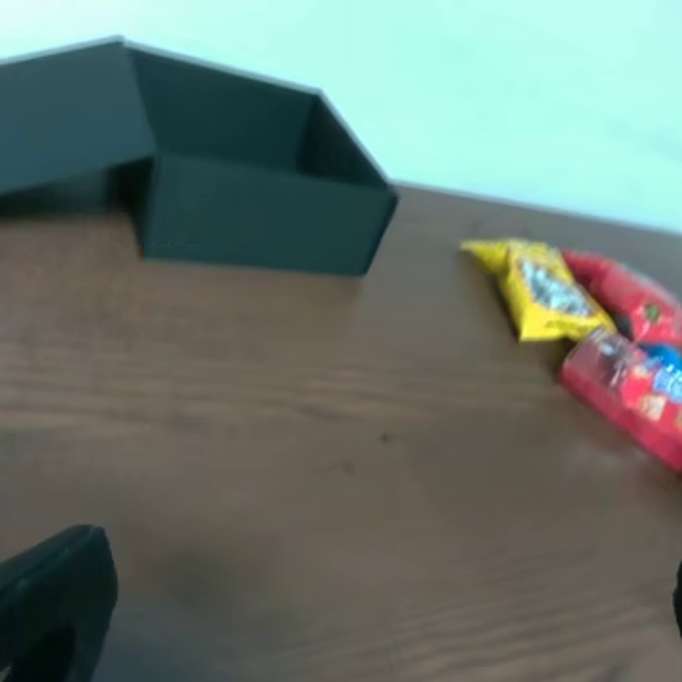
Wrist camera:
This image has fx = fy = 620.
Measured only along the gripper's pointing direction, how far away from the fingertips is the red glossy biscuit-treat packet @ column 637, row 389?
Around 33.9 cm.
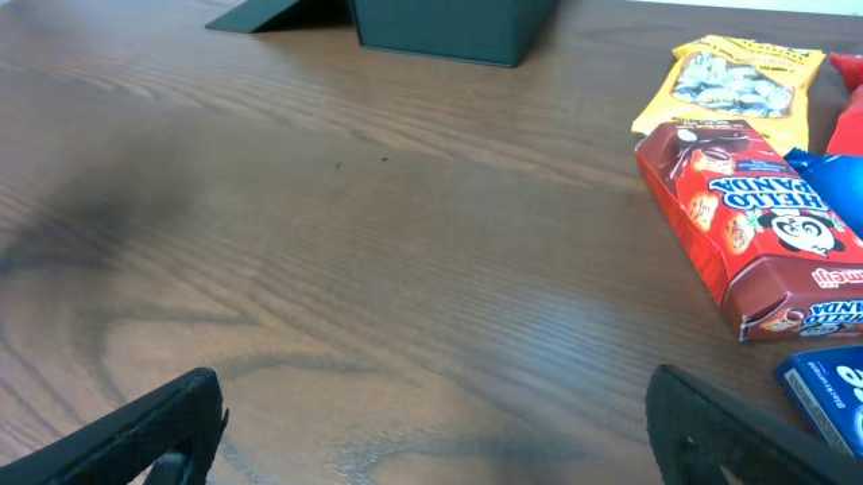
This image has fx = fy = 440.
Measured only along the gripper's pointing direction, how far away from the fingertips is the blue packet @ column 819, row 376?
Around 7.7 cm.
